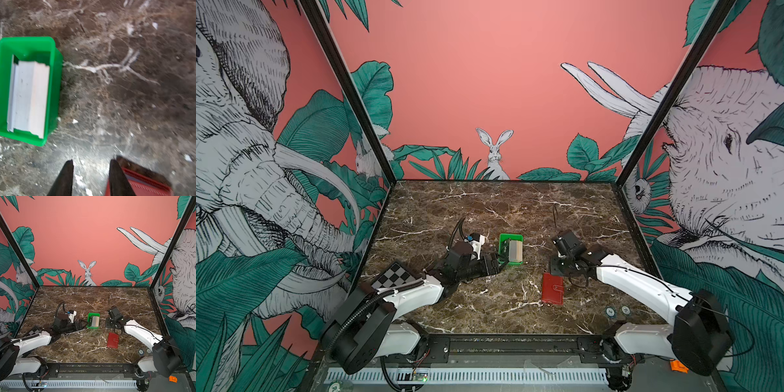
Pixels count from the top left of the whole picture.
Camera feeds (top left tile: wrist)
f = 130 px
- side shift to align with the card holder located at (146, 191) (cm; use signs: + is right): 6.7
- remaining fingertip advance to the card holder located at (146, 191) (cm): 2.3
